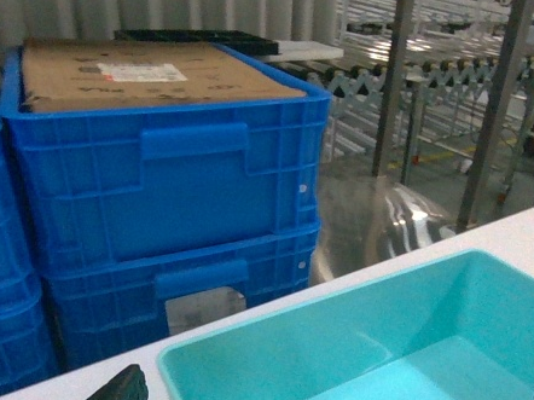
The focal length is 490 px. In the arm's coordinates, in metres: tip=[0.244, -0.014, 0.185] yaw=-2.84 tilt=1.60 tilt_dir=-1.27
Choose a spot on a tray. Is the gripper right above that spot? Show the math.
Tray: pixel (308, 308)
Spot straight below the gripper: below the image
Error right in the image ≈ 0.001 m
Error up in the image ≈ 0.235 m
Image right, in the arm's axes = (cos(yaw), sin(yaw)) = (cos(-2.84), sin(-2.84)) = (-0.955, -0.297)
Image up, in the arm's axes = (-sin(yaw), cos(yaw)) = (0.297, -0.955)
Move = error right × image right + error up × image up = 0.001 × (-0.955, -0.297) + 0.235 × (0.297, -0.955) = (0.069, -0.225) m
New position = tip + move = (0.244, -0.014) + (0.069, -0.225) = (0.313, -0.239) m
Distance to move = √(0.069² + (-0.225)²) = 0.235 m
Lined up (within 0.02 m)? 0.235 ≥ 0.02, so no
